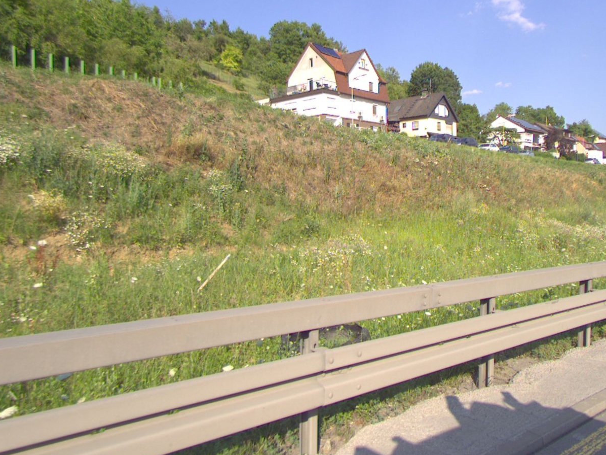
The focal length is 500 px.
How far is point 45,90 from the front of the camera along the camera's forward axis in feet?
48.7

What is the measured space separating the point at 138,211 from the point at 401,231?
7.68 m

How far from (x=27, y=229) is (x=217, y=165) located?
684 cm

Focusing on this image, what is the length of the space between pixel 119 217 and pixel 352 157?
40.7ft

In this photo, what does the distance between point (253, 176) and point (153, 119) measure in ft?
11.4

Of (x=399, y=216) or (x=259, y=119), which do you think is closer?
(x=399, y=216)

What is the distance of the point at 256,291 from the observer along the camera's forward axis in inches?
308

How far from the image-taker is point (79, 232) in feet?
32.4

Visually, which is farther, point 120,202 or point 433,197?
point 433,197

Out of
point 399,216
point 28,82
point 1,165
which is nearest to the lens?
point 1,165

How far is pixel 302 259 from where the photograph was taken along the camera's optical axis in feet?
32.8

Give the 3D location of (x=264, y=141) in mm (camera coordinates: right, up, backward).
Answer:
(-1414, 3110, -19041)

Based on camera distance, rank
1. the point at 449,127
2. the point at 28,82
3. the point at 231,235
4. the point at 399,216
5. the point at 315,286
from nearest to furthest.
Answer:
1. the point at 315,286
2. the point at 231,235
3. the point at 28,82
4. the point at 399,216
5. the point at 449,127

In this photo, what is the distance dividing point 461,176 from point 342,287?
21.4 meters

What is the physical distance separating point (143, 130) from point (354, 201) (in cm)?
767

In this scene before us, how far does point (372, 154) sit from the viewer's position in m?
22.4

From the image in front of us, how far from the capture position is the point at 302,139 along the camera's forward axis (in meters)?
21.0

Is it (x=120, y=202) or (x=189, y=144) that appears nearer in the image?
(x=120, y=202)

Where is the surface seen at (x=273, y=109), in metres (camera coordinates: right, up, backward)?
(-1.31, 5.08, -22.60)

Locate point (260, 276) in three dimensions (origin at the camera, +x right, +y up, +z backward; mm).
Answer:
(-659, -750, -8096)

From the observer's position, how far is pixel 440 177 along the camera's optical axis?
83.2ft

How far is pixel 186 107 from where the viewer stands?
17.9 metres

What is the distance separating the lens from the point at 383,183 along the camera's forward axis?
793 inches
